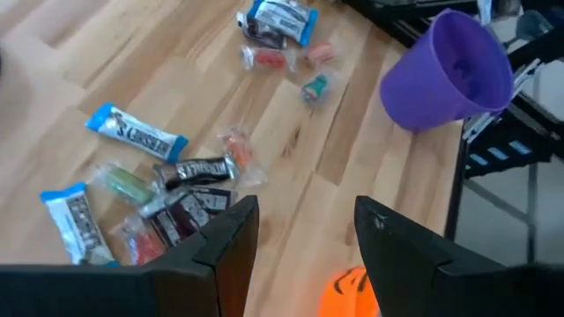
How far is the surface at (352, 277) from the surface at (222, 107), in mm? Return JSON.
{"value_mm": 245}
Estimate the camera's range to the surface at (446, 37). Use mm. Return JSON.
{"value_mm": 408}
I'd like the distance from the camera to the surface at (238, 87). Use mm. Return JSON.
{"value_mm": 367}
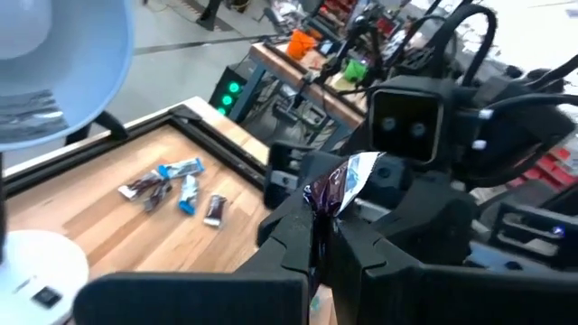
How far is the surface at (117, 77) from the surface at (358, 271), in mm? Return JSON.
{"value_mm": 197}
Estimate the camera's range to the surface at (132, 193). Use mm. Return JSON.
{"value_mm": 484}
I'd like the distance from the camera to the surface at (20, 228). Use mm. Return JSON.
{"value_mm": 365}
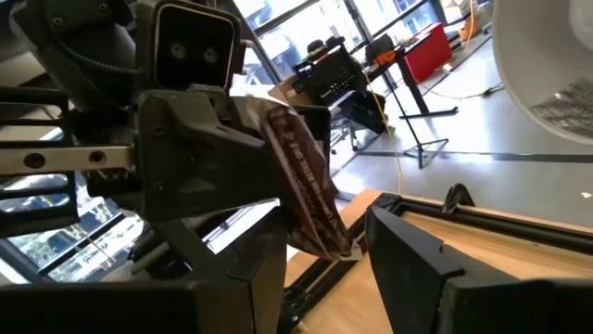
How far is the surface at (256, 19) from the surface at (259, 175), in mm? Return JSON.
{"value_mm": 3968}
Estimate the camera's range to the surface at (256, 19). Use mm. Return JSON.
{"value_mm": 3610}
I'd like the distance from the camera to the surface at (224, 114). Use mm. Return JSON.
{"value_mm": 165}
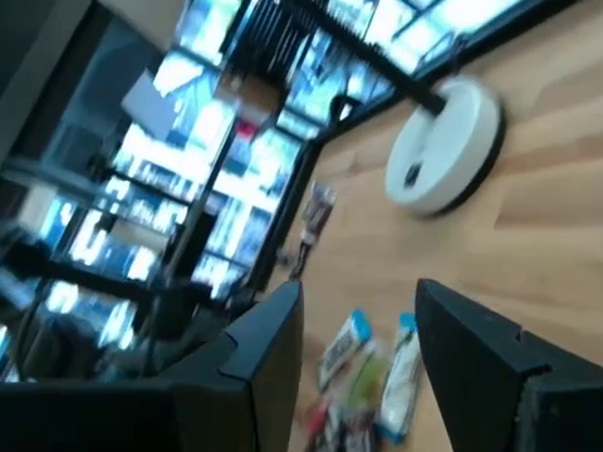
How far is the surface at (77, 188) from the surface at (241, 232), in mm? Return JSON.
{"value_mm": 1310}
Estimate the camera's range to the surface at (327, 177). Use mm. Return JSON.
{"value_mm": 693}
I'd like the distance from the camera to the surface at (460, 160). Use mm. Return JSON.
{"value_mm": 308}
